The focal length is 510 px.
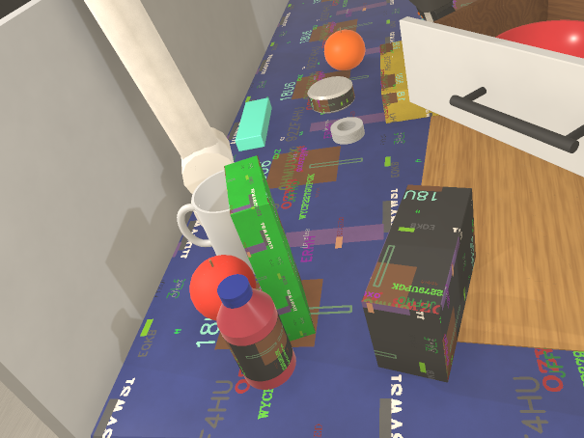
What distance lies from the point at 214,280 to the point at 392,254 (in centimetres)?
20.2

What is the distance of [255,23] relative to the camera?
119.5 cm

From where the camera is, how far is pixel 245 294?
465 millimetres

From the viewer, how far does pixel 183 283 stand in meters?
0.679

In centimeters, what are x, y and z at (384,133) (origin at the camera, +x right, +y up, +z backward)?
(15.2, 14.0, -83.3)

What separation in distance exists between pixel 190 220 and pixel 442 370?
449mm

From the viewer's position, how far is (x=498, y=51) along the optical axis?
462mm

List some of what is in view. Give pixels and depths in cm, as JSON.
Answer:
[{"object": "box", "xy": [422, 282], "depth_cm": 44.7}, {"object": "can", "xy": [331, 95], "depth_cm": 90.8}]

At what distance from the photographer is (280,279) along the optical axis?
505 mm

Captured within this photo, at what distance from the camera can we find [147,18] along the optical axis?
0.588m

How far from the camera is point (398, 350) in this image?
0.477m

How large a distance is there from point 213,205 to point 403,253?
290mm

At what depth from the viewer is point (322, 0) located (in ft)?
4.777

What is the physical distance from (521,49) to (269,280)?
31.1 cm

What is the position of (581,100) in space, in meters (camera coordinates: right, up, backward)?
(0.236, 0.096, -0.413)
